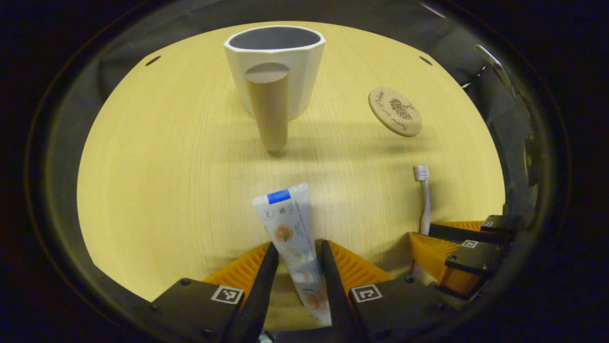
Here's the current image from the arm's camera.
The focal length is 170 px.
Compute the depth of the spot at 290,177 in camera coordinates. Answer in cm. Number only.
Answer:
17.0
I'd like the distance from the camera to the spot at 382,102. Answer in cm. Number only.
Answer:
21.5
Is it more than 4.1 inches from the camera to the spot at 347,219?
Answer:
yes
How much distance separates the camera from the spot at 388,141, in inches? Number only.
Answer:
7.9
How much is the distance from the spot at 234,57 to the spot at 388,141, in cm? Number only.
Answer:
20.5
